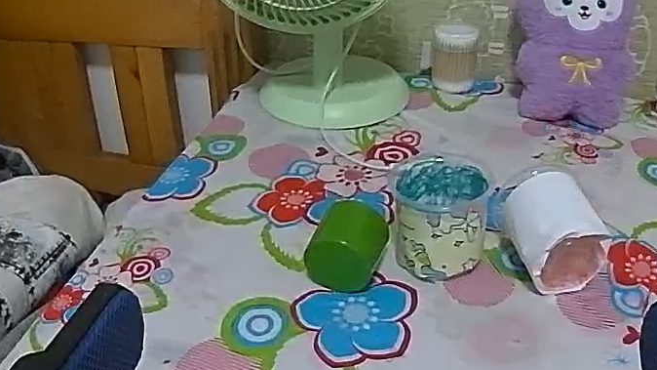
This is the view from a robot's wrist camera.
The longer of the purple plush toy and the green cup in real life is the purple plush toy.
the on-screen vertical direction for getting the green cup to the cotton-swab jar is up
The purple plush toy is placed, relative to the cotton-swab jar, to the right in this shot.
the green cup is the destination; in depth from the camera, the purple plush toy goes closer
